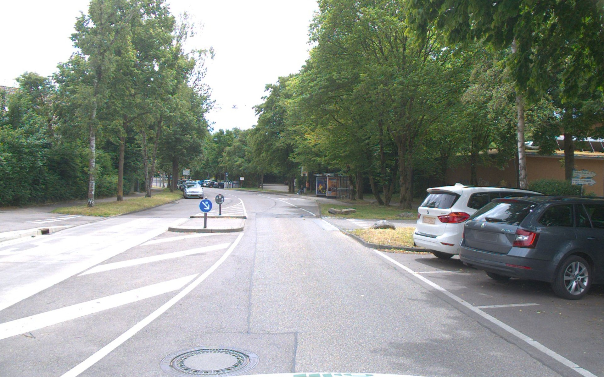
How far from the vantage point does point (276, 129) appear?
6999 centimetres

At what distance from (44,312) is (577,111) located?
25.3 meters

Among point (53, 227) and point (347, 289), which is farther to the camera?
point (53, 227)

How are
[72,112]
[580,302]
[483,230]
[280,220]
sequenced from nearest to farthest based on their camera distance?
[580,302]
[483,230]
[280,220]
[72,112]

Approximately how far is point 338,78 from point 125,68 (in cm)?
1073

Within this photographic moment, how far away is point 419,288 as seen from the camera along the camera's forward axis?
7854 millimetres

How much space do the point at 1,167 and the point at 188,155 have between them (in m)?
35.5

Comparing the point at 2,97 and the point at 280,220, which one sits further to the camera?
the point at 2,97

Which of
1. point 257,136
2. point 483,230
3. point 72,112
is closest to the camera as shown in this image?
point 483,230

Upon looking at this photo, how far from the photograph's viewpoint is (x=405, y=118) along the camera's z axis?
3094cm

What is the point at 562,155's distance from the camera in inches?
1283

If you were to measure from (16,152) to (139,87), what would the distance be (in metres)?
9.99

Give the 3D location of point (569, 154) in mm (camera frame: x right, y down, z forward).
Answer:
(14599, -1660, 28279)

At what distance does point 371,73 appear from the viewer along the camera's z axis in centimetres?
2541

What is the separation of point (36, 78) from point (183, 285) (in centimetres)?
2739

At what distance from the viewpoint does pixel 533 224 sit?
24.2 ft

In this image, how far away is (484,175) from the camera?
38691mm

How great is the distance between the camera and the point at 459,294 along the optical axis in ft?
24.6

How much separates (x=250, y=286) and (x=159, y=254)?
3.62 metres

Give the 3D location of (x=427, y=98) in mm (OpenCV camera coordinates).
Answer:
(6885, -4765, 29147)

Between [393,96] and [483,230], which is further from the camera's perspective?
[393,96]

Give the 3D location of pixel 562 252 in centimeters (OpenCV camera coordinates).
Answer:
(370, 92, 736)

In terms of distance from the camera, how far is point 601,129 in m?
24.2
